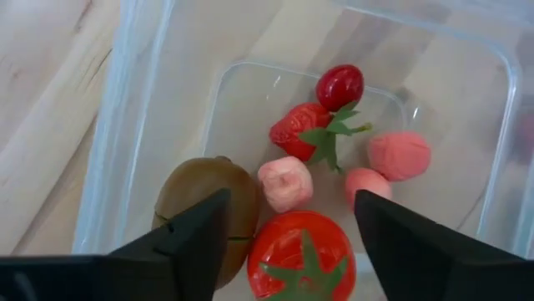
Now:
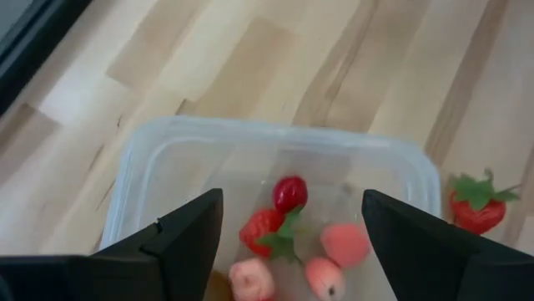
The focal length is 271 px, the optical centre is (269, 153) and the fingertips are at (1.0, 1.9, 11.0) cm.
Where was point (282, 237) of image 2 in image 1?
[332, 133]
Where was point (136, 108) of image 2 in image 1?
out of view
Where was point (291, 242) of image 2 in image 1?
[333, 146]
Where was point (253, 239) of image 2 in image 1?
[292, 136]
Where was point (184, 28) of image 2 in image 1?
out of view
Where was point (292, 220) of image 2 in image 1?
[344, 117]
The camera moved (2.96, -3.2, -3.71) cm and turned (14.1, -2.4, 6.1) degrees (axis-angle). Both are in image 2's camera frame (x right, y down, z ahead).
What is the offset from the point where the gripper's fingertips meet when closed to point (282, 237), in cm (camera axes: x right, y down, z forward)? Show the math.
In image 1: (332, 133)
Lens distortion: small
Without the rotation = (332, 133) rotated by (-14.1, 2.4, -6.1) degrees = (346, 193)
Disparity in x = 346 - 282 = 64 px
Pixels from centre = 346 - 269 = 77 px
Depth = (focal length * move right - pixels from centre * move ahead) / disparity = (271 * 2.96 - 77 * (-3.71)) / 64 = (802.16 - (-285.67)) / 64 = 1087.83 / 64 = 17.0 cm
Right of the camera = (x - centre x) * depth / focal length = (282 - 269) * 17.0 / 271 = 0.8 cm
Down from the camera = (y - centre y) * depth / focal length = (237 - 153) * 17.0 / 271 = 5.3 cm
From the fingertips = (right, down, depth) - fingertips = (0.8, 5.3, 17.0) - (1.0, 1.9, 11.0) = (-0.2, 3.4, 6.0) cm
Would the fingertips close on that exact spot? no
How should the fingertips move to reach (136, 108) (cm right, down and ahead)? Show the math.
In image 1: out of view, so can't triangulate
Depth by eye ≈ 22.6 cm
Right of the camera = (x - centre x) * depth / focal length = (136 - 269) * 22.6 / 271 = -11.1 cm
Down from the camera = (y - centre y) * depth / focal length = (108 - 153) * 22.6 / 271 = -3.8 cm
From the fingertips = (right, down, depth) - fingertips = (-11.1, -3.8, 22.6) - (1.0, 1.9, 11.0) = (-12.1, -5.7, 11.6) cm
Would the fingertips close on that exact spot? no
